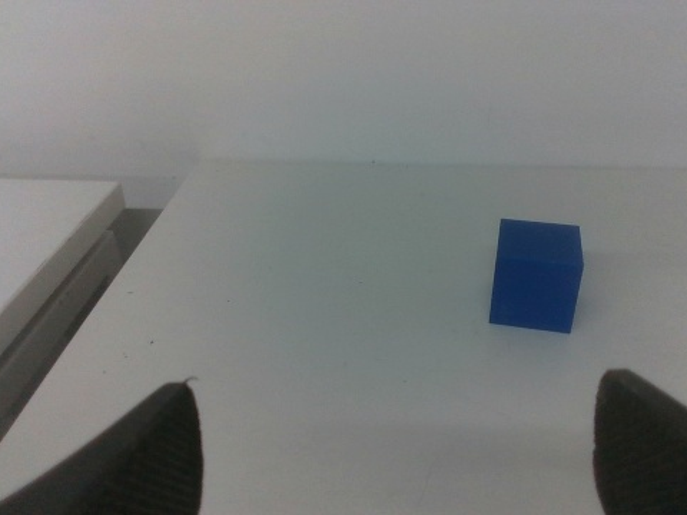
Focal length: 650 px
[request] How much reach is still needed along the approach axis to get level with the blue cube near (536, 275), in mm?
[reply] 254 millimetres
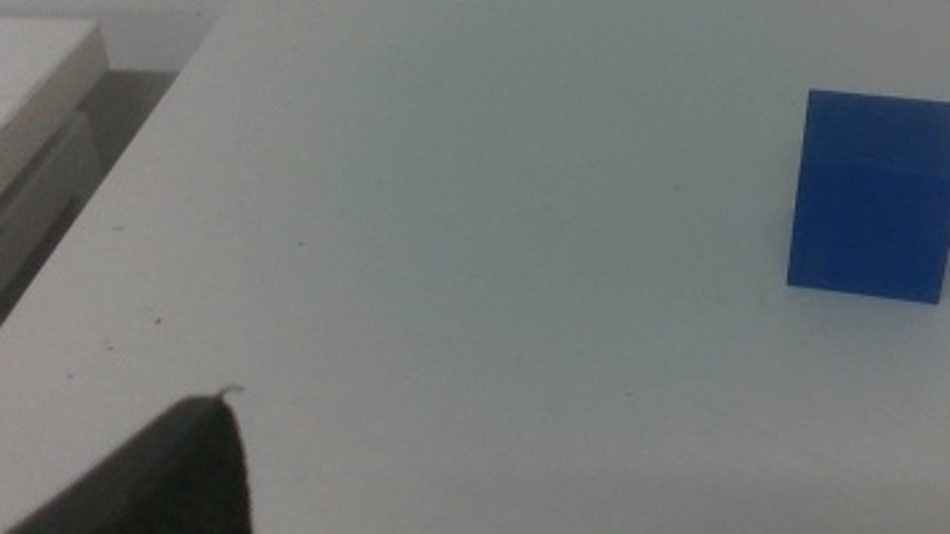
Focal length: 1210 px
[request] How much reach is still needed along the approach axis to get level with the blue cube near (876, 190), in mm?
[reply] 253 millimetres
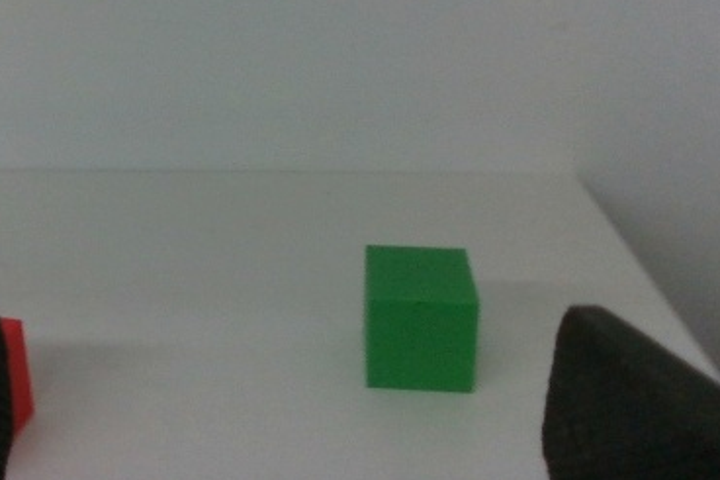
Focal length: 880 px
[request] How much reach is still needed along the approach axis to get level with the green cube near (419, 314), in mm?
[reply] 252 millimetres
